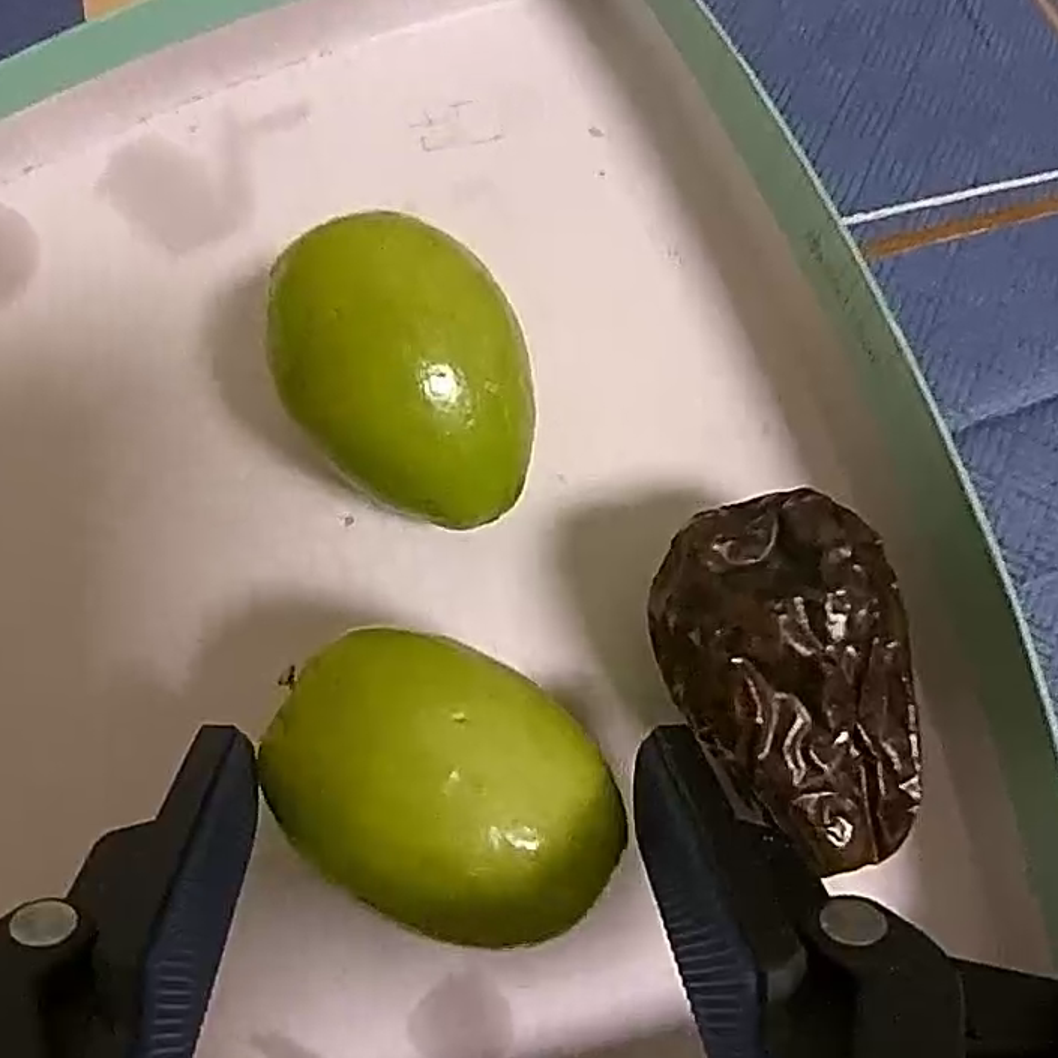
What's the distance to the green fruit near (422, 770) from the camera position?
0.107 m
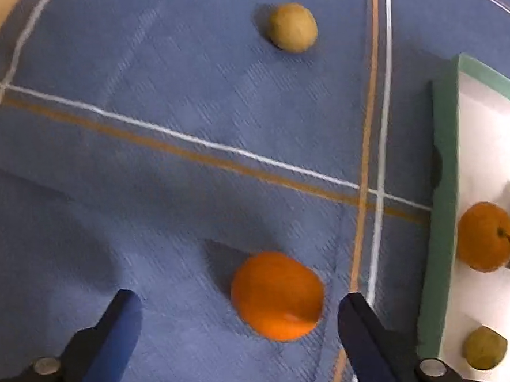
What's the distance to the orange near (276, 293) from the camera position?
0.118 m
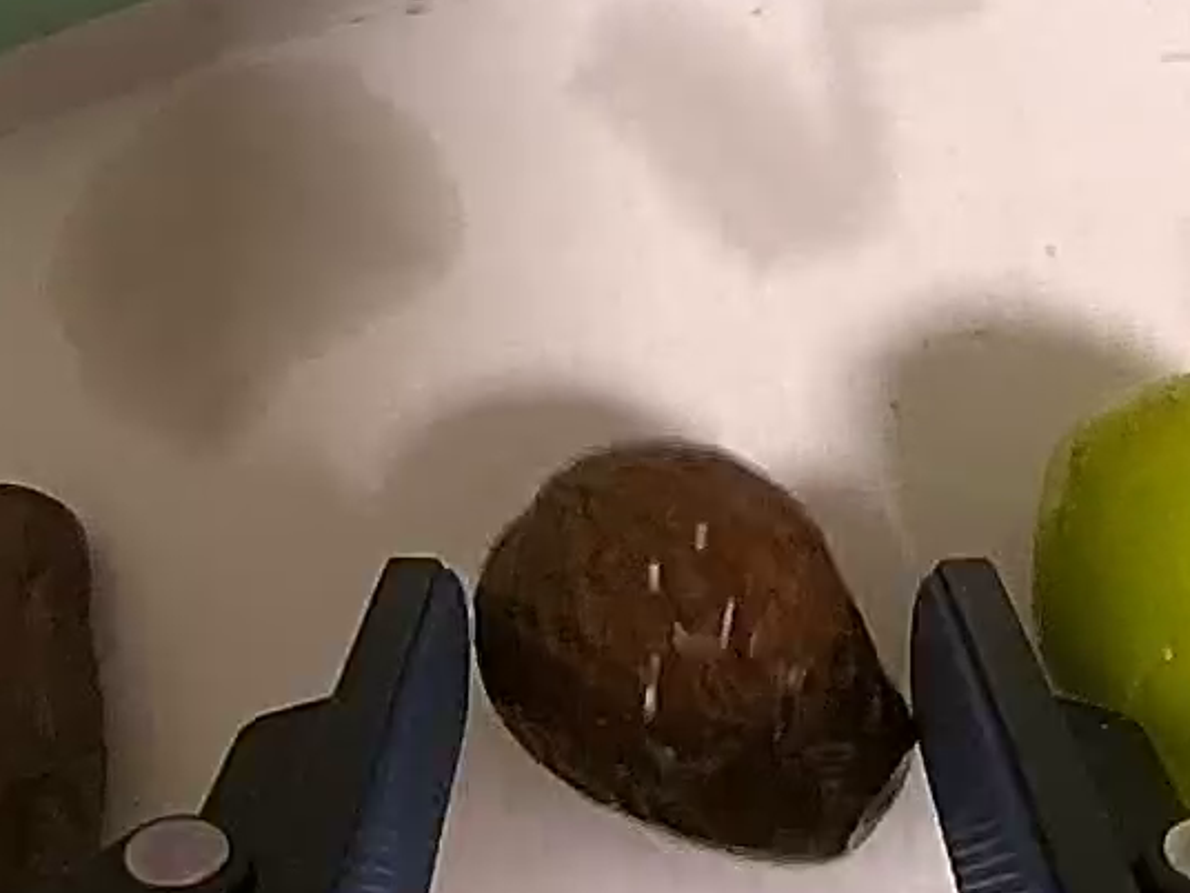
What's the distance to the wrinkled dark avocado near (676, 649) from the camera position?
0.110 m
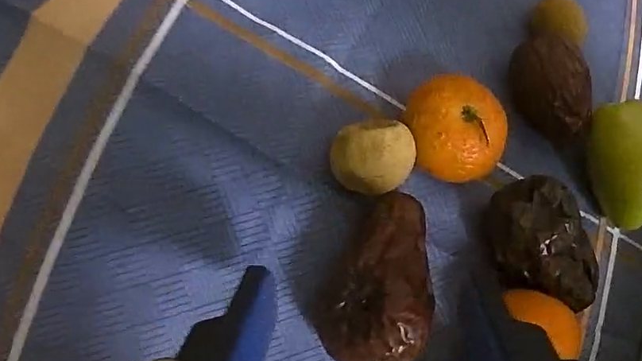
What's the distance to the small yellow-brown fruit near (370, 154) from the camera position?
0.144 m
